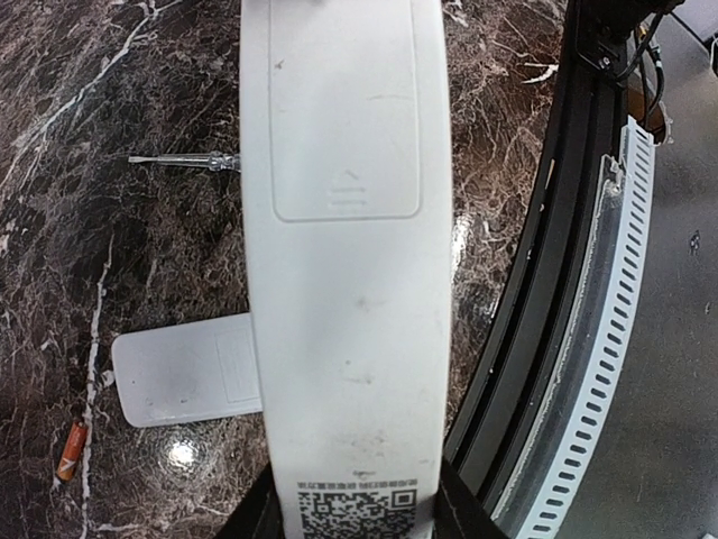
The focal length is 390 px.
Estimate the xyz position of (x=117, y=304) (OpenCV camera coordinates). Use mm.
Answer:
(-141, 21, 204)

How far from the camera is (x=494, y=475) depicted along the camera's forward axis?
0.218m

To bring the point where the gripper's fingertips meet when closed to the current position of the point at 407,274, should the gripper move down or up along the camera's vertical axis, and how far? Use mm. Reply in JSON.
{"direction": "up", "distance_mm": 53}

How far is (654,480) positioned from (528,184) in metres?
0.287

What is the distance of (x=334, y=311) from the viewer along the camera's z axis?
6.3 centimetres

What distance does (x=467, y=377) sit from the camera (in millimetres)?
227

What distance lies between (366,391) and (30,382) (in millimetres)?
251

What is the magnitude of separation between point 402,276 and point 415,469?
0.040 metres

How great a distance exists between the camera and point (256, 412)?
207 mm

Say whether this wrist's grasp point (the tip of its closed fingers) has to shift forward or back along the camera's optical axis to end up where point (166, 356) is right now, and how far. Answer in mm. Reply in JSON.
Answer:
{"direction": "forward", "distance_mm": 96}

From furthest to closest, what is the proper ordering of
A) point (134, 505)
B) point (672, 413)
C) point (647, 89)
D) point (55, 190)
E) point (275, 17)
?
point (647, 89) → point (672, 413) → point (55, 190) → point (134, 505) → point (275, 17)

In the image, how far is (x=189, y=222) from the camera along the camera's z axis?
0.218m

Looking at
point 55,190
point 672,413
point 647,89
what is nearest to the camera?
point 55,190

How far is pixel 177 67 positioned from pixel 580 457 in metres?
0.409

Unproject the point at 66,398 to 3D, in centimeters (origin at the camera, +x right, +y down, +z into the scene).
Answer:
(-18.0, 8.1, 19.0)

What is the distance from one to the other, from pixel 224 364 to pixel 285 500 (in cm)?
13.2

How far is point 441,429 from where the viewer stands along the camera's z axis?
0.069 m

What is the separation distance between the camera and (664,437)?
0.239 m

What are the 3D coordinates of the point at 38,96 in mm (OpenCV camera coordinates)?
(-248, -139, 215)

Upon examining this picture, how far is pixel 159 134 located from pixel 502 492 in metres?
0.331

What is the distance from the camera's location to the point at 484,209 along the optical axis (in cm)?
24.6

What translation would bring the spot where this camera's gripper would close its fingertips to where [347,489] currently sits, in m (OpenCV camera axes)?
(-0.003, -0.010, -0.022)

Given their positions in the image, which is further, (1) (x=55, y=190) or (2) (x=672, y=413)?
(2) (x=672, y=413)

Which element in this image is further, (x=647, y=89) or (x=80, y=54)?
(x=647, y=89)

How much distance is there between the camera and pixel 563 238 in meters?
0.252

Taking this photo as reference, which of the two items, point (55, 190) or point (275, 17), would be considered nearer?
point (275, 17)

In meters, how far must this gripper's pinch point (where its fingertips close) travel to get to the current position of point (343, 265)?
0.063
